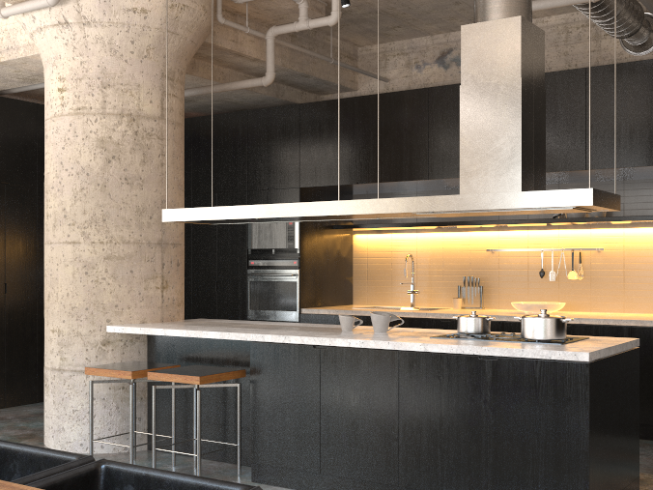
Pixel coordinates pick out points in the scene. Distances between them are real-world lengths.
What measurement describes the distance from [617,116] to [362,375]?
134 inches

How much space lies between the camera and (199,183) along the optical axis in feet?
30.9

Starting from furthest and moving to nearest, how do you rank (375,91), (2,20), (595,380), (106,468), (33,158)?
(375,91), (33,158), (2,20), (595,380), (106,468)

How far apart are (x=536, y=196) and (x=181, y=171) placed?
125 inches

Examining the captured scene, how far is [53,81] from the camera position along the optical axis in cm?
652

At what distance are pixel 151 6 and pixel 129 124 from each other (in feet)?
2.85

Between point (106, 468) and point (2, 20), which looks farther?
point (2, 20)

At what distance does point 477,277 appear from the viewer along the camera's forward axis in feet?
28.4

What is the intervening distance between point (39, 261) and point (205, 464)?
3.68 m

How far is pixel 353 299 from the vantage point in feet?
31.1

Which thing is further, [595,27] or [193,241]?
[193,241]

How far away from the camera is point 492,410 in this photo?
14.9 feet

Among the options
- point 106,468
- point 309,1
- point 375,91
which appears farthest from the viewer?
point 375,91

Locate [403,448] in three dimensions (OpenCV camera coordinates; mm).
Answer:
(436, 1156, 4824)

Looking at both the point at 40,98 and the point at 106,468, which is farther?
the point at 40,98

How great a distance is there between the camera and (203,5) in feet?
21.9

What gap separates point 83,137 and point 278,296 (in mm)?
3042

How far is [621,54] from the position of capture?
7.92m

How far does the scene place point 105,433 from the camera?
6.31 m

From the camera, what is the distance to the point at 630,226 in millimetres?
7814

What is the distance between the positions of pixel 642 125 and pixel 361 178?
2640 millimetres

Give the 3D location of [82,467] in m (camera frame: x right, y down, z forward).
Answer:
(-0.79, 0.72, 2.78)

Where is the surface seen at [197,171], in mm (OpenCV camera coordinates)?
(-1414, -804, 9447)
